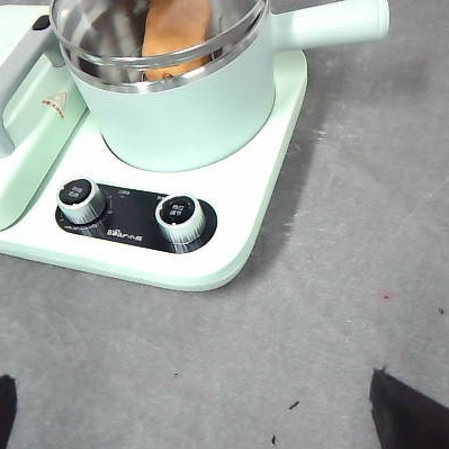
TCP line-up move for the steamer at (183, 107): left: 0.5 cm, then up: 4.9 cm
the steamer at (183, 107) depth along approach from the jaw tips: 26.3 cm
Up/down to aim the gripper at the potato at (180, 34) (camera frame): up
